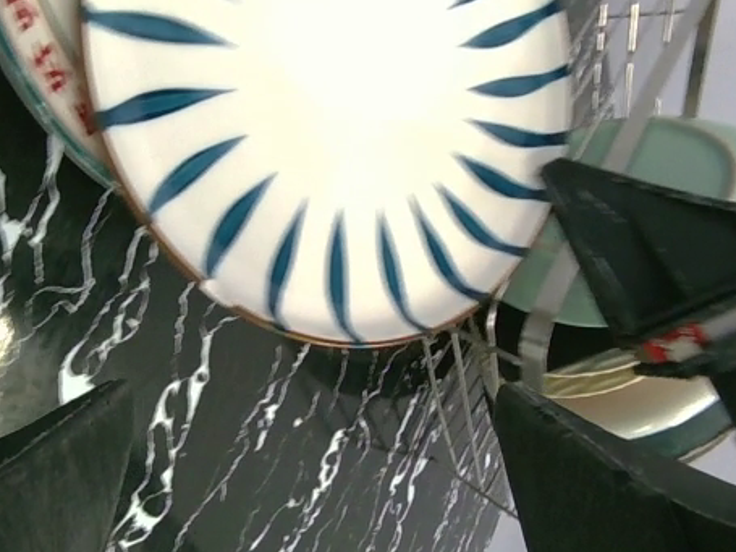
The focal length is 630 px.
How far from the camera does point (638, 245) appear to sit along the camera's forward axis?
0.849 feet

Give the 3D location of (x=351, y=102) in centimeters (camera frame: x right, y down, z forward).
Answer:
(-0.6, -6.5, 24.1)

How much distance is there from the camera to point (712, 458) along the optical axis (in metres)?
0.85

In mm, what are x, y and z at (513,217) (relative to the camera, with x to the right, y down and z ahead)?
(61, -24, 271)

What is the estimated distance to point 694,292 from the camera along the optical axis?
245 millimetres

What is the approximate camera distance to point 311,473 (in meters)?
0.40

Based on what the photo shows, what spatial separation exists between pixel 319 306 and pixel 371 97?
85 mm

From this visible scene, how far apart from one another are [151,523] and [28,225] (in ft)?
0.51

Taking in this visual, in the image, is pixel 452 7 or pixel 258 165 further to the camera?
pixel 452 7

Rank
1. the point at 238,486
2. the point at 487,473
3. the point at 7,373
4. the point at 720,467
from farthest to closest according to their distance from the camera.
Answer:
the point at 720,467, the point at 487,473, the point at 238,486, the point at 7,373

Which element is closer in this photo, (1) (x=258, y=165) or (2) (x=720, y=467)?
(1) (x=258, y=165)

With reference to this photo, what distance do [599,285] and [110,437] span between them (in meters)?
0.20

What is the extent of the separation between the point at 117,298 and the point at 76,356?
2.6 centimetres

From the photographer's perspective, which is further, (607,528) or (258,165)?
(258,165)

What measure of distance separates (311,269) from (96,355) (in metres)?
0.09

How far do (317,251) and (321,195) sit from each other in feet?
0.07

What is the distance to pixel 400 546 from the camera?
0.57 meters

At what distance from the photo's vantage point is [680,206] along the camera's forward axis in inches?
10.16

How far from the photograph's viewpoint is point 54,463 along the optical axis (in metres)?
0.09

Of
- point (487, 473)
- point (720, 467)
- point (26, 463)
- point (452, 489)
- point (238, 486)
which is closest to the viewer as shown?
point (26, 463)

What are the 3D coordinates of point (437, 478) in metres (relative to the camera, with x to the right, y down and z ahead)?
(0.068, 0.198, 0.613)

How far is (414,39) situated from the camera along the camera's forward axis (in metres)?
0.25

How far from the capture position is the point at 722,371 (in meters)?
0.23
